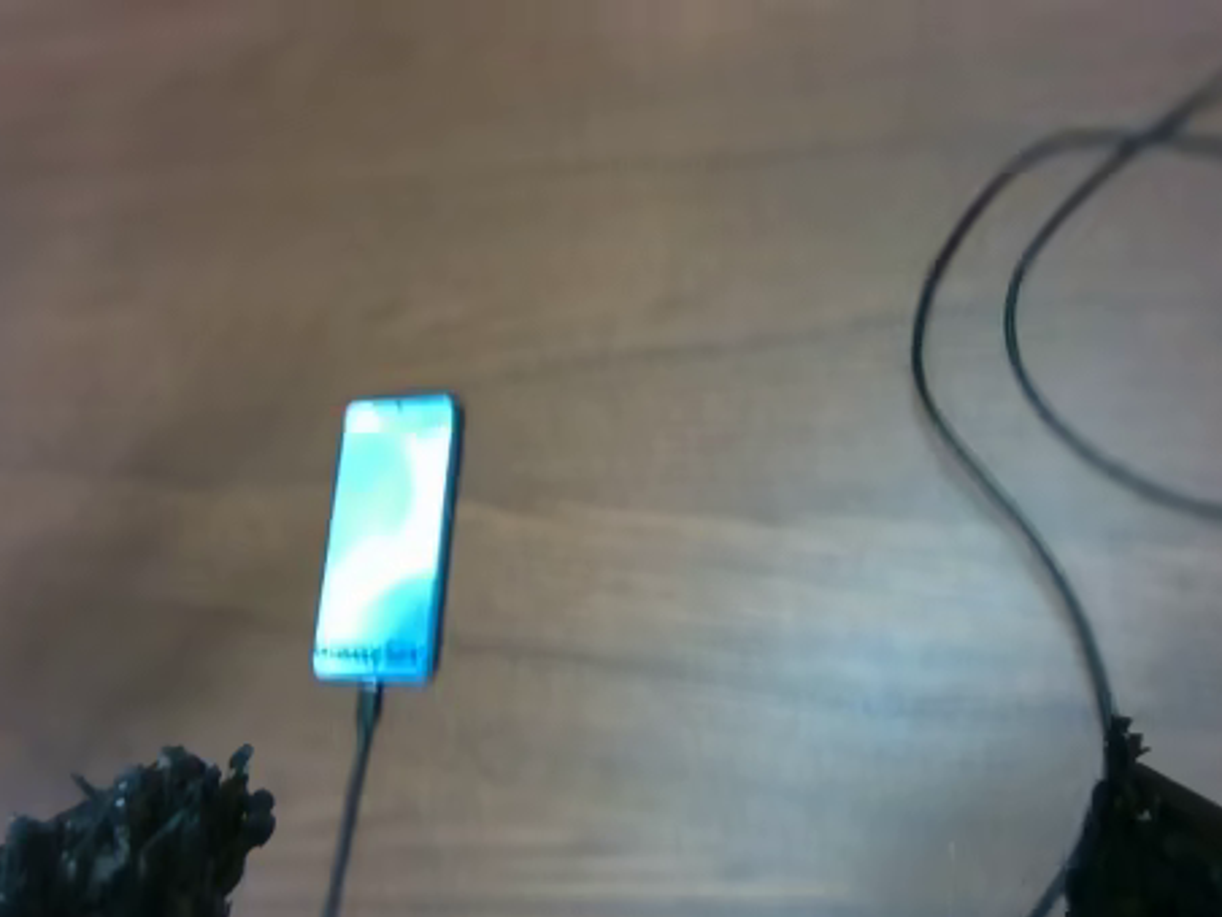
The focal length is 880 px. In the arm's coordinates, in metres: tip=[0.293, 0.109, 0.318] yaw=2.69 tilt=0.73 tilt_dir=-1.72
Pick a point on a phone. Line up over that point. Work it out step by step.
Phone: pixel (390, 528)
Where the gripper would land: (854, 740)
Offset right in the image: about -0.246 m
Offset up in the image: about 0.109 m
Image right, in the arm's axes = (cos(yaw), sin(yaw)) = (cos(2.69), sin(2.69)) = (-0.900, 0.436)
Image up, in the arm's axes = (-sin(yaw), cos(yaw)) = (-0.436, -0.900)
Move = offset right * image right + offset up * image up = -0.246 * (-0.900, 0.436) + 0.109 * (-0.436, -0.900) = (0.174, -0.205) m
New position = tip + move = (0.293, 0.109) + (0.174, -0.205) = (0.467, -0.096) m
Length of the move = sqrt(0.174^2 + (-0.205)^2) = 0.269 m
Lined up before moving (within 0.02 m)? 0.269 >= 0.02, so no
